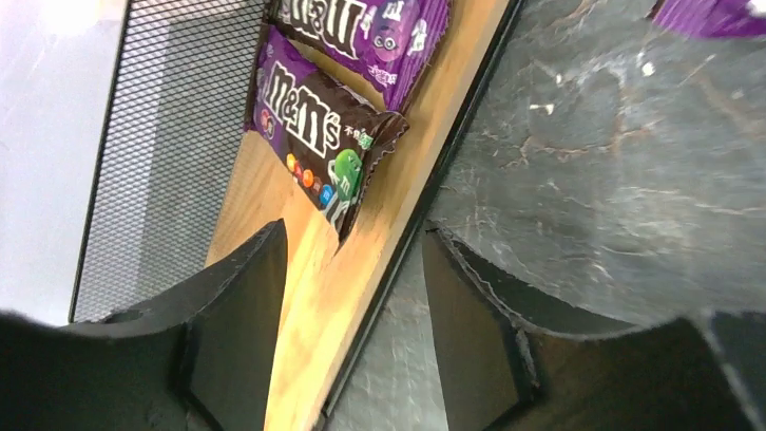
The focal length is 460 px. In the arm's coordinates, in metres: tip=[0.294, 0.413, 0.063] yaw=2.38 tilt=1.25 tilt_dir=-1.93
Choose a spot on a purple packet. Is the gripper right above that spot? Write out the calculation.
Purple packet: at (372, 3)
Where the gripper would land: (456, 236)
Error right in the picture ≈ -0.004 m
Error up in the picture ≈ 0.088 m
Picture right, in the arm's axes = (cos(yaw), sin(yaw)) = (cos(2.38), sin(2.38)) = (-0.724, 0.690)
Picture up, in the arm's axes = (-sin(yaw), cos(yaw)) = (-0.690, -0.724)
Move = error right × picture right + error up × picture up = -0.004 × (-0.724, 0.690) + 0.088 × (-0.690, -0.724) = (-0.058, -0.066) m
New position = tip + move = (0.294, 0.413) + (-0.058, -0.066) = (0.236, 0.347) m
Distance to move = √((-0.058)² + (-0.066)²) = 0.088 m
Lined up (within 0.02 m)? 0.088 ≥ 0.02, so no
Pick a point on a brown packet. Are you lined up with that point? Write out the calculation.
Brown packet: at (320, 135)
Where the gripper would land: (456, 236)
Error right in the picture ≈ -0.041 m
Error up in the picture ≈ 0.043 m
Picture right, in the arm's axes = (cos(yaw), sin(yaw)) = (cos(2.38), sin(2.38)) = (-0.724, 0.690)
Picture up, in the arm's axes = (-sin(yaw), cos(yaw)) = (-0.690, -0.724)
Move = error right × picture right + error up × picture up = -0.041 × (-0.724, 0.690) + 0.043 × (-0.690, -0.724) = (0.000, -0.059) m
New position = tip + move = (0.294, 0.413) + (0.000, -0.059) = (0.294, 0.354) m
Distance to move = √(0.000² + (-0.059)²) = 0.059 m
Lined up (within 0.02 m)? 0.059 ≥ 0.02, so no
